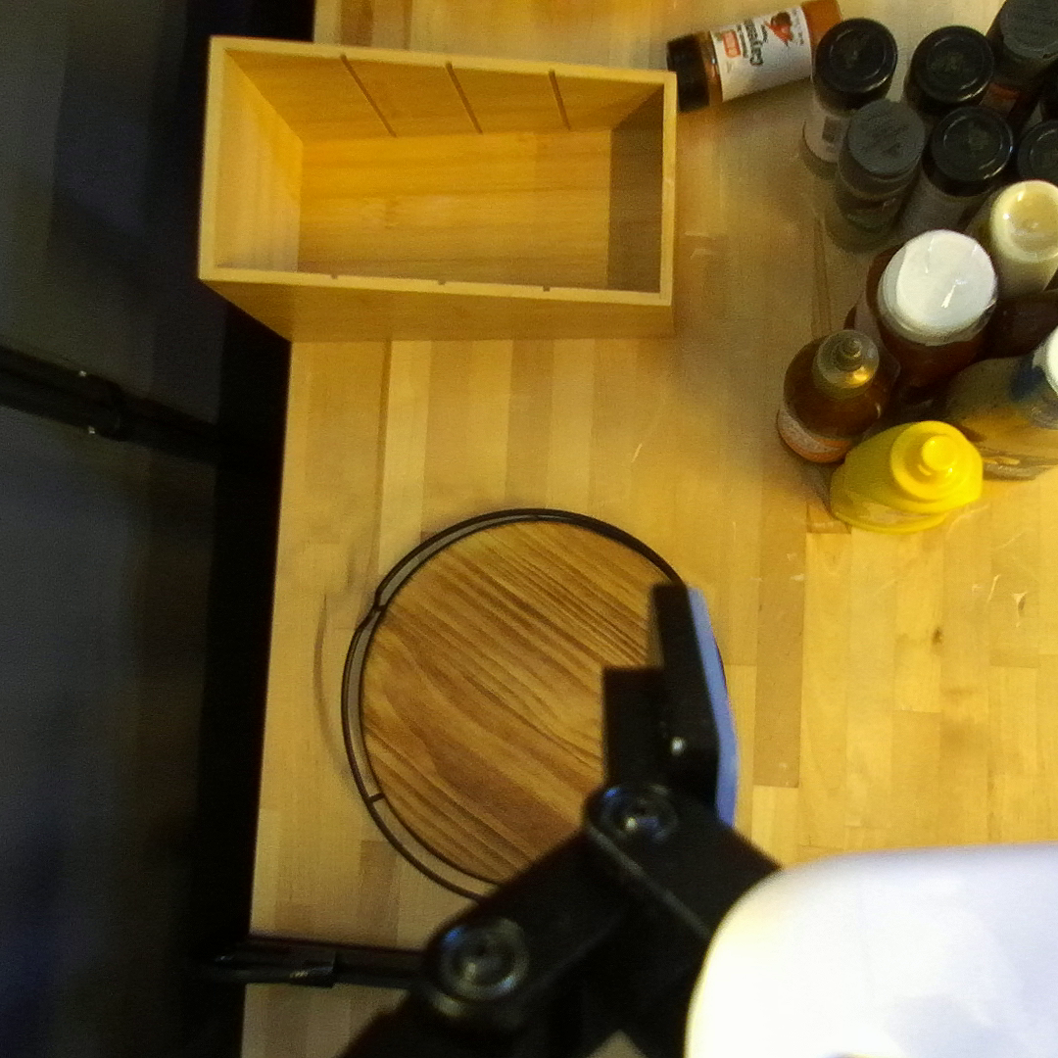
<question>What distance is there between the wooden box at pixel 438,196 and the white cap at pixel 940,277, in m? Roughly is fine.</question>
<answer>0.35 m.</answer>
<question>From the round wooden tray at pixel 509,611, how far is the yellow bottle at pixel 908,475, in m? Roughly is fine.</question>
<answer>0.26 m.</answer>
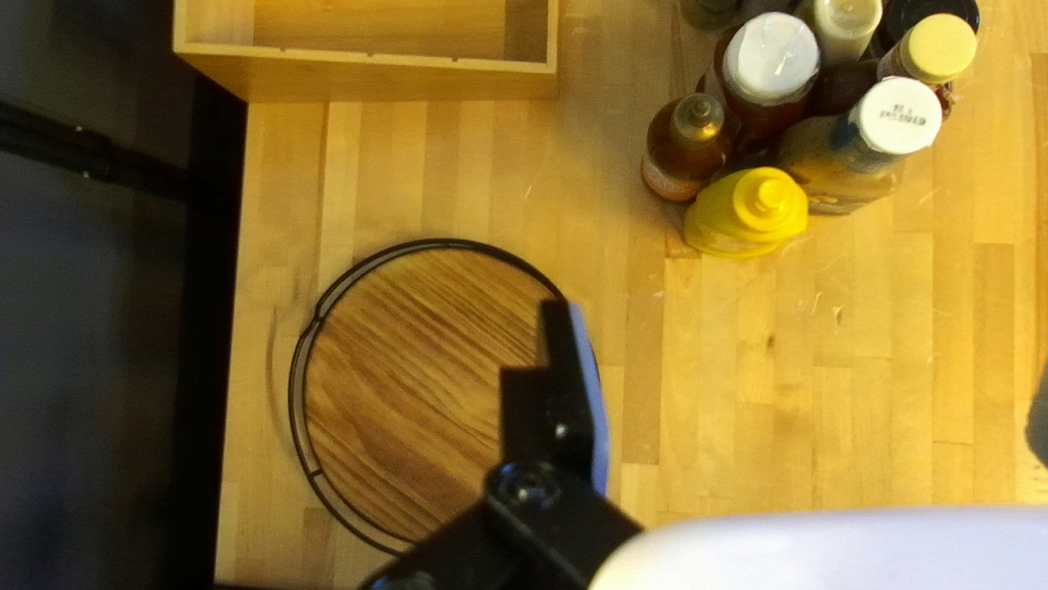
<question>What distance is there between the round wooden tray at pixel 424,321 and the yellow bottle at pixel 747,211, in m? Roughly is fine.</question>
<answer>0.26 m.</answer>
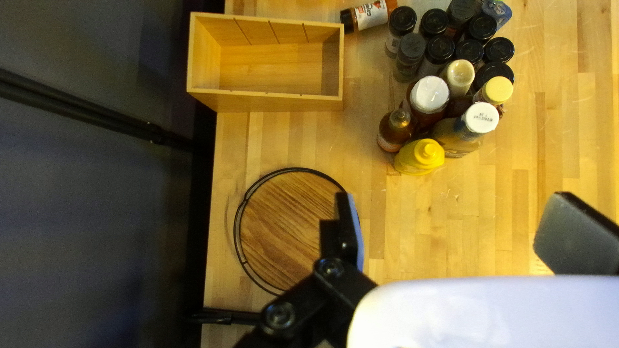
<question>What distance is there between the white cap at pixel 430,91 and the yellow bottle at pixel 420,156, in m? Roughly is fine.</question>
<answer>0.10 m.</answer>
